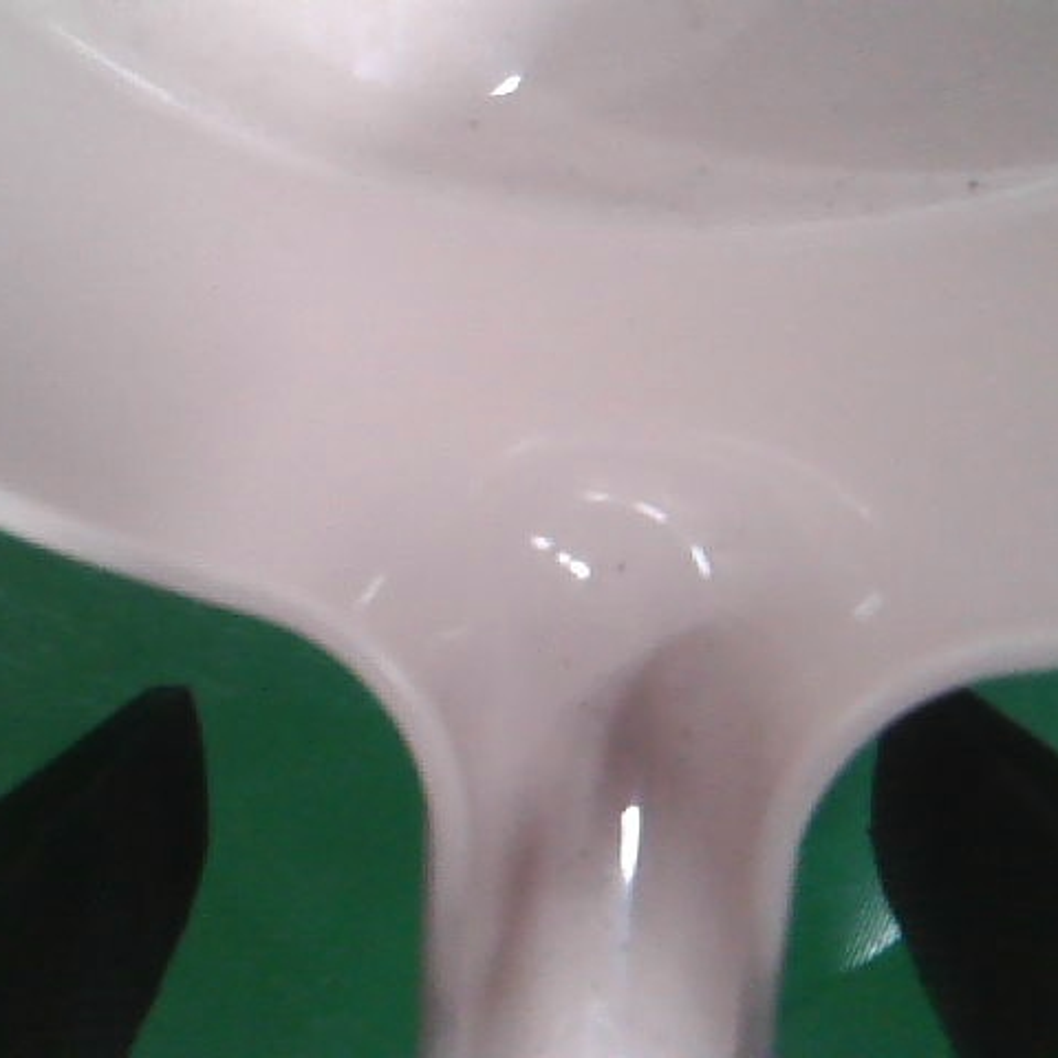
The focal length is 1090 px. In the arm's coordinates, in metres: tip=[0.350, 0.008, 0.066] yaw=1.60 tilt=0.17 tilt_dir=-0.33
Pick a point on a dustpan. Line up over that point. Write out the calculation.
Dustpan: pixel (574, 331)
Spot straight below the gripper: (545, 754)
Gap right in the picture ≈ 0.001 m
Gap up in the picture ≈ 0.039 m
Picture right, in the arm's axes = (cos(yaw), sin(yaw)) = (cos(1.60), sin(1.60)) = (-0.029, 1.000)
Picture up, in the arm's axes = (-sin(yaw), cos(yaw)) = (-1.000, -0.029)
Move = gap right · picture right + gap up · picture up = 0.001 · (-0.029, 1.000) + 0.039 · (-1.000, -0.029) = (-0.039, 0.000) m
Target = tip + move = (0.350, 0.008) + (-0.039, 0.000) = (0.311, 0.008) m
Length of the move = √((-0.039)² + 0.000²) = 0.039 m
Lined up to begin with (within 0.02 m)? 0.039 ≥ 0.02, so no
